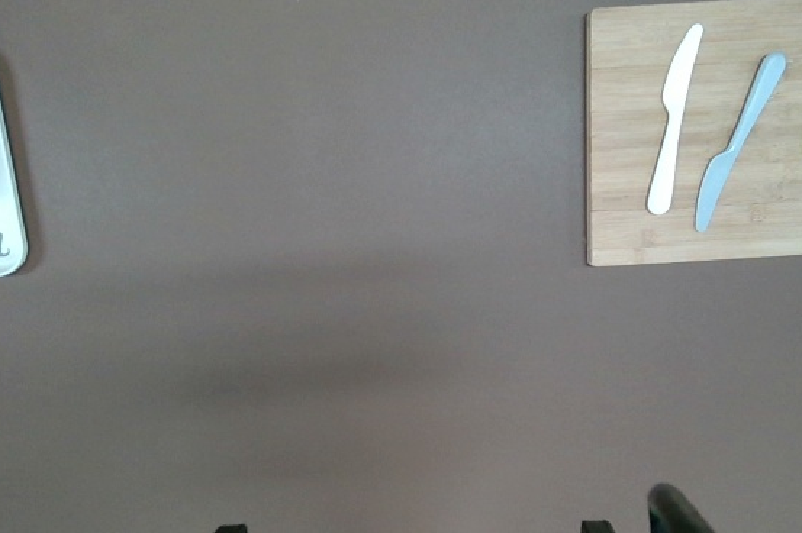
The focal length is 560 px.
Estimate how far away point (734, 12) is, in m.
0.509
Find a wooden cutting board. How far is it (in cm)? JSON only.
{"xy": [785, 204], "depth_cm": 55.3}
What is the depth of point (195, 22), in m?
0.514
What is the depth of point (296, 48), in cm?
52.1
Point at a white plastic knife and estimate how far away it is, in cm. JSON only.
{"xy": [682, 67], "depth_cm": 51.8}
